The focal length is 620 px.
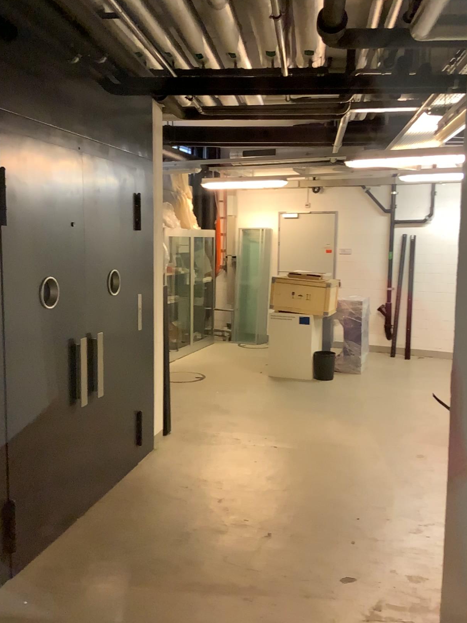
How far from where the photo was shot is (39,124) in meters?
2.38

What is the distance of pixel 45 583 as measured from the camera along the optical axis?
3.34 metres

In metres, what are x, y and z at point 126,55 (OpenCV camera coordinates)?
(-0.41, -0.97, 2.33)

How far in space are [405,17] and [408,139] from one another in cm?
56

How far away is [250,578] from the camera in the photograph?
3418mm

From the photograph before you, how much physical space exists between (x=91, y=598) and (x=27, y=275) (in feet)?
5.68

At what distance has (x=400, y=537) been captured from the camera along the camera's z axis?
387 cm

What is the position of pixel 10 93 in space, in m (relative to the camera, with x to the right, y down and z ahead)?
(-0.86, -0.84, 2.37)

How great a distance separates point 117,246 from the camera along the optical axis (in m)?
4.69

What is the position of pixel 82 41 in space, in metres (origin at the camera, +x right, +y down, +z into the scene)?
(-0.58, -1.04, 2.36)

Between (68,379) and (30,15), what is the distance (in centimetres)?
237

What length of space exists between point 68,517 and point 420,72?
132 inches

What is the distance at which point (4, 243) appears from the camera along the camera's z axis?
253cm

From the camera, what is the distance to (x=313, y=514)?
13.6 feet

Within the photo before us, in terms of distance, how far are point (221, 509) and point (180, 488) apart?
0.45 meters

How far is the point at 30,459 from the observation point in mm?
3598

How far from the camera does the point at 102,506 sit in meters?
4.28

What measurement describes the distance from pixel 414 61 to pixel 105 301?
298 centimetres
